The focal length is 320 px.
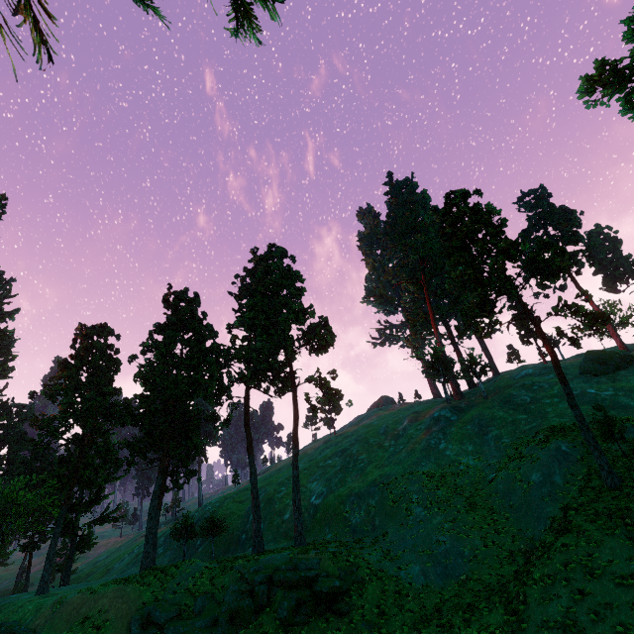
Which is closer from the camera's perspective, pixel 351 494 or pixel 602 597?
pixel 602 597

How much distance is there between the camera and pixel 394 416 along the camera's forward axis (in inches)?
2245

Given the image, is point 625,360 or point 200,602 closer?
point 200,602

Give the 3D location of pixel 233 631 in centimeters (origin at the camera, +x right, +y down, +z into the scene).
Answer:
(-537, 2018, 2034)

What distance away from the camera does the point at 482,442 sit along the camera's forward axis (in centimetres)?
3488

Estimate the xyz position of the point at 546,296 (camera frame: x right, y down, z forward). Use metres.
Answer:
(41.64, -3.69, 57.56)

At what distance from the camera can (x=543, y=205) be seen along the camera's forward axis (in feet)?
206

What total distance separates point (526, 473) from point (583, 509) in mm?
7319

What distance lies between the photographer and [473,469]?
31.7 metres

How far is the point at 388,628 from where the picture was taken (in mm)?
19281

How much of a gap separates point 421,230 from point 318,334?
3837 centimetres

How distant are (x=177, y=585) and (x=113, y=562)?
5128 centimetres

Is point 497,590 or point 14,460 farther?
point 14,460

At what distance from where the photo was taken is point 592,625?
13.4 meters

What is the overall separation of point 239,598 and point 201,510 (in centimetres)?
3565

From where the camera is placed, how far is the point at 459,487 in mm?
29625

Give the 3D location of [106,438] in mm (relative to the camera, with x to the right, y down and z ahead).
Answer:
(-33037, 19045, 49750)

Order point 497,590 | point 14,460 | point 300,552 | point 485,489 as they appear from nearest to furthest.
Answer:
point 497,590 < point 300,552 < point 485,489 < point 14,460

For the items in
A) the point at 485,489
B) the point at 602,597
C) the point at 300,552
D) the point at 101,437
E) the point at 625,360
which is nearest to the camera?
the point at 602,597

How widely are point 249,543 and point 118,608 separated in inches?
702

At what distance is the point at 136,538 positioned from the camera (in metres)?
69.8

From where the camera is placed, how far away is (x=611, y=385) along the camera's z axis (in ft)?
114

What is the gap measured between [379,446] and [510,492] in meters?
23.1
